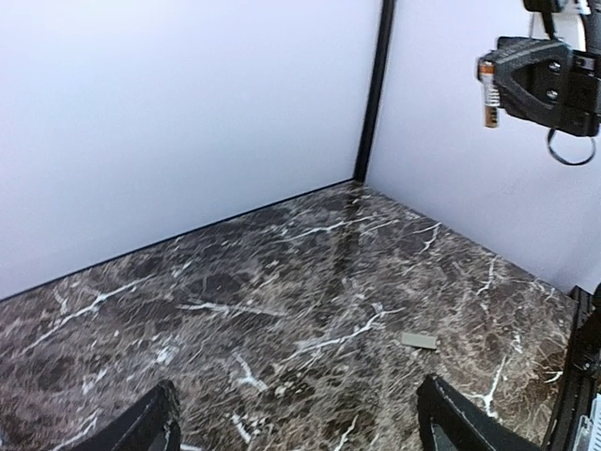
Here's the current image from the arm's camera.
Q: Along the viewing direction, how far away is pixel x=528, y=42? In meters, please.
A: 0.153 meters
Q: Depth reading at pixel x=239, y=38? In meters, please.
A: 0.542 meters
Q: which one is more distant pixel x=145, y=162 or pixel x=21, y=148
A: Pixel x=145, y=162
